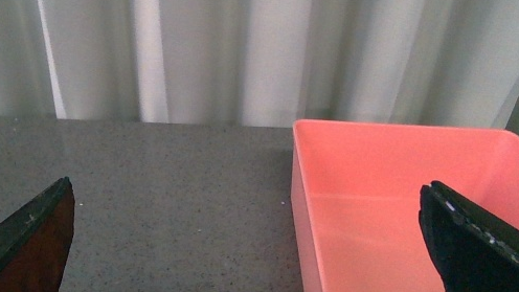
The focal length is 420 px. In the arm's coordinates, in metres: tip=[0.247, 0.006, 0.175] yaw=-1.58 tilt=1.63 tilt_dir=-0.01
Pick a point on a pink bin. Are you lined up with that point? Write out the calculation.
Pink bin: pixel (370, 278)
Going straight down, the gripper lands: below the picture
Offset right in the picture ≈ 0.154 m
Offset up in the picture ≈ 0.211 m
Picture right, in the arm's axes = (cos(yaw), sin(yaw)) = (cos(-1.58), sin(-1.58)) = (-0.009, -1.000)
Picture up, in the arm's axes = (-sin(yaw), cos(yaw)) = (1.000, -0.009)
Move = offset right * picture right + offset up * picture up = 0.154 * (-0.009, -1.000) + 0.211 * (1.000, -0.009) = (0.210, -0.156) m
New position = tip + move = (0.247, 0.006) + (0.210, -0.156) = (0.457, -0.150) m
Length of the move = sqrt(0.210^2 + (-0.156)^2) = 0.262 m
Lined up (within 0.02 m)? 0.262 >= 0.02, so no
